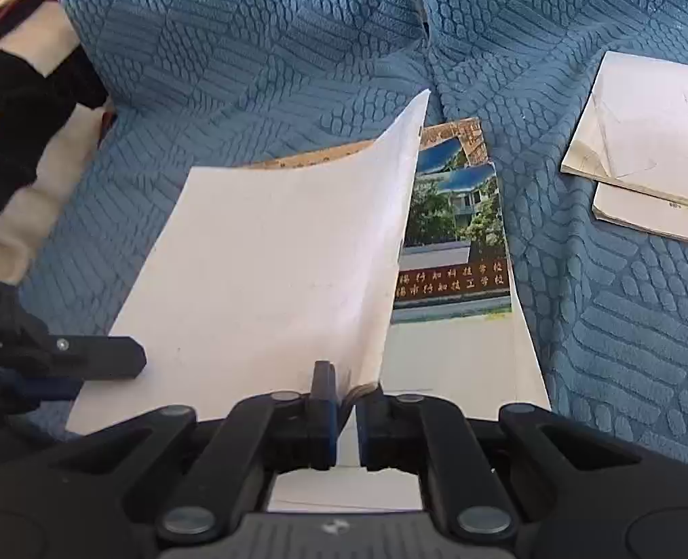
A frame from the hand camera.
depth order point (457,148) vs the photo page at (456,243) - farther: Point (457,148)
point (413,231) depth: 9.6 inches
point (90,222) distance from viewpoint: 15.8 inches
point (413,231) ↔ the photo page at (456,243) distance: 0.9 inches
